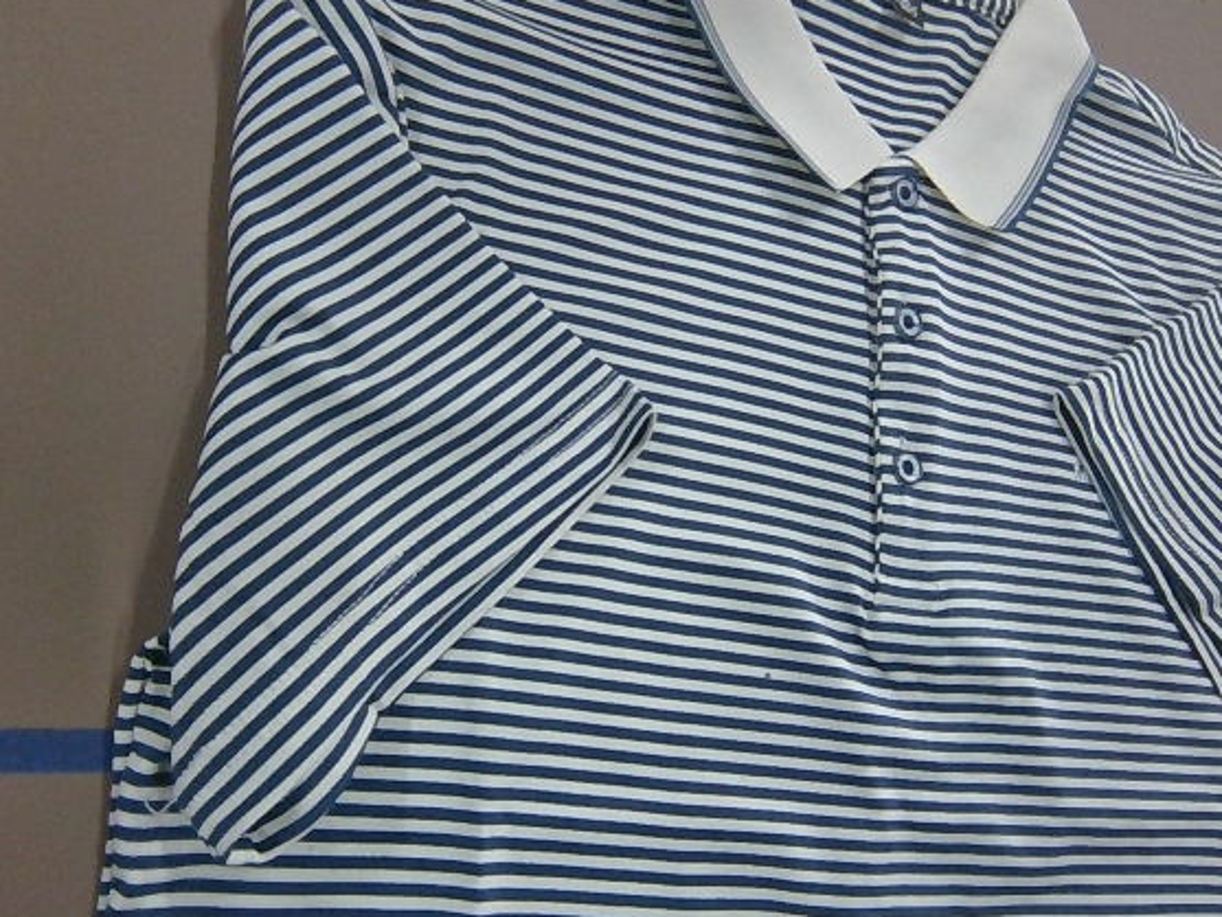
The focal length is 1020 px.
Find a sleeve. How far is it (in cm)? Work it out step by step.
Pixel: (413, 431)
Edges: (212, 396), (641, 449)
Apparent size = sqrt((641 - 212)**2 + (449 - 396)**2) = 432 px
True size ~ 12.0 cm
Distance from the camera = focal length * true size / apparent size = 1020 * 12.0 / 432 = 28.3 cm
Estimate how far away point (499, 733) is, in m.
0.274
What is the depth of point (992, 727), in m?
0.332
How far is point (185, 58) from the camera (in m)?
0.287
